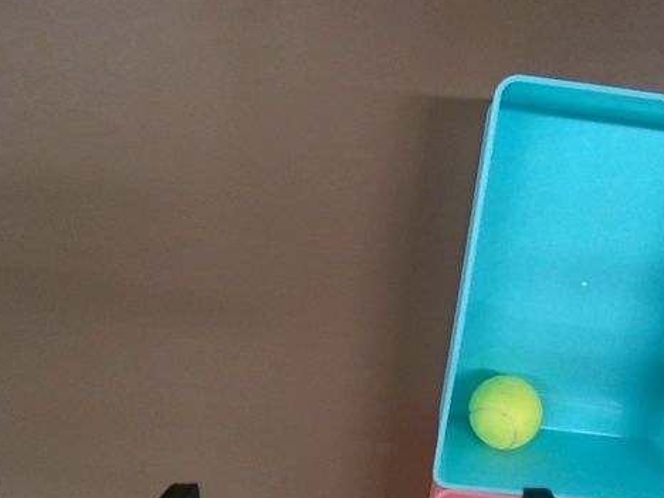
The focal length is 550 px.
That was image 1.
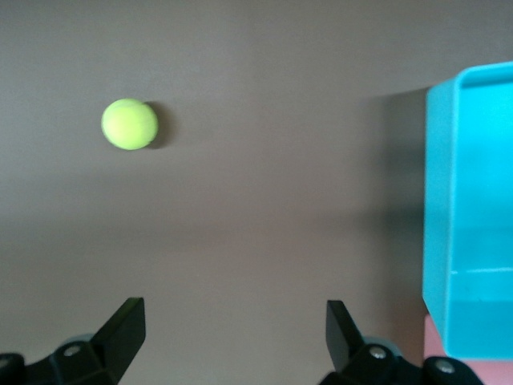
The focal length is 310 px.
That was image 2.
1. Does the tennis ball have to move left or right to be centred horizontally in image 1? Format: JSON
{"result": "left"}
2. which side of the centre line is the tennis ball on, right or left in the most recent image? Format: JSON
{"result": "left"}
